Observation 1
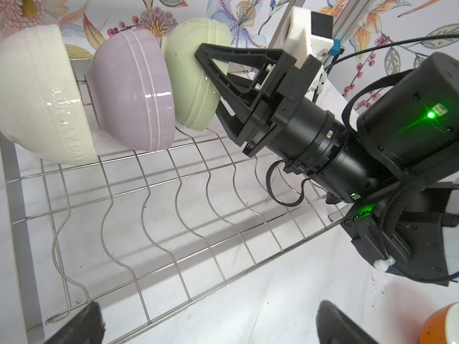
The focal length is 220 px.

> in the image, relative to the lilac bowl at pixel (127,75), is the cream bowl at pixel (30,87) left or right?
left
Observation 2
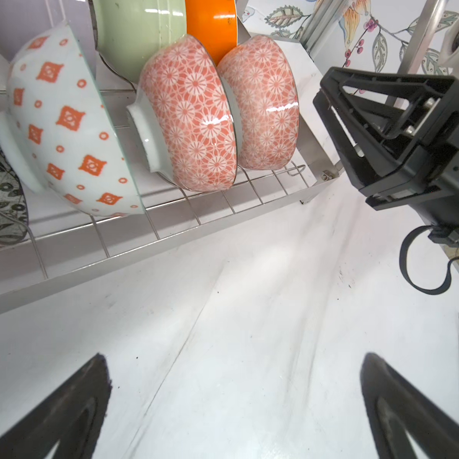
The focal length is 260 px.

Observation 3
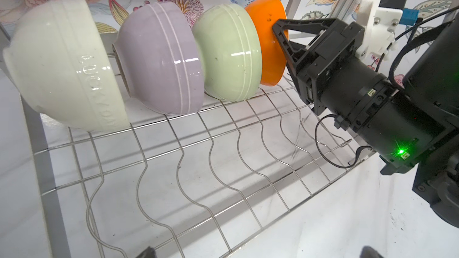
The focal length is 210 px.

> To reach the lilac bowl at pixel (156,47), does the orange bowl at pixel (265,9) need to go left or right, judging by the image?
left
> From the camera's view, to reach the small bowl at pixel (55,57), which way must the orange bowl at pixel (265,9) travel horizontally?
left
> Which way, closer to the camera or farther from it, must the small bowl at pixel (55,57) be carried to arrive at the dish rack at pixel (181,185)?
farther
